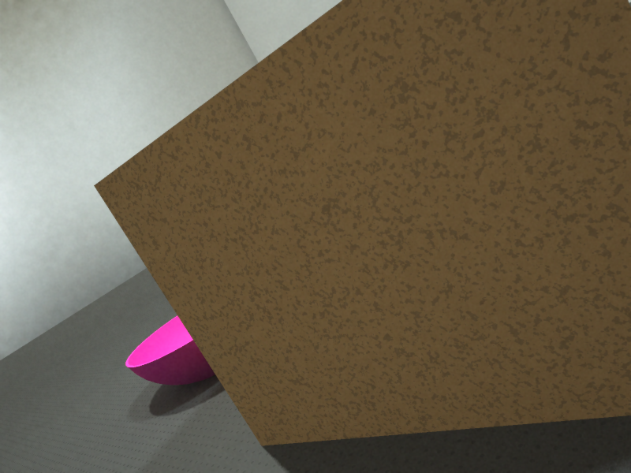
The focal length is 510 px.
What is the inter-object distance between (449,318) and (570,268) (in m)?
0.062

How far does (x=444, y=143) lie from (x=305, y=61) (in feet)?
0.238

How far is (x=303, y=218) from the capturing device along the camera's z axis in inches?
10.52

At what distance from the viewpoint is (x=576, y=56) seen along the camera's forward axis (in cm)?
18.0

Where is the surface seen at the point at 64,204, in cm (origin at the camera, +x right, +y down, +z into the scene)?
(-124.9, -15.9, 252.1)

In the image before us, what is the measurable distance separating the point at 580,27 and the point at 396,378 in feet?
0.634

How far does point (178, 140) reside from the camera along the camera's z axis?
285 mm

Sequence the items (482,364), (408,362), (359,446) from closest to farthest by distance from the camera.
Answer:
(482,364), (408,362), (359,446)

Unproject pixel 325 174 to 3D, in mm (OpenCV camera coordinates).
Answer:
(5, -30, 249)

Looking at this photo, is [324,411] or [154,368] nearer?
[324,411]

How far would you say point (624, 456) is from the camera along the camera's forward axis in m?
0.211

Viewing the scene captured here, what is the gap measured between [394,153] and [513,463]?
0.510 ft

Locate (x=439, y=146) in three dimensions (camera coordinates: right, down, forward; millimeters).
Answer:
(53, -39, 217)

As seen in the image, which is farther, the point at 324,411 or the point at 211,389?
the point at 211,389

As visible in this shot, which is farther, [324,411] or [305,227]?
[324,411]

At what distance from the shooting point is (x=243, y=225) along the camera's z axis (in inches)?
11.38

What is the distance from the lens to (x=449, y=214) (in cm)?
22.8

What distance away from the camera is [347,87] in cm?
22.5

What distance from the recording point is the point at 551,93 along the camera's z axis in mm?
189

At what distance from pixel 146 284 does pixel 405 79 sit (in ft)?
6.024

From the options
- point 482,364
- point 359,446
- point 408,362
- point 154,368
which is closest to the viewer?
point 482,364

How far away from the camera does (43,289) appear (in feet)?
7.785

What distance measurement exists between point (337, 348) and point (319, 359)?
17mm
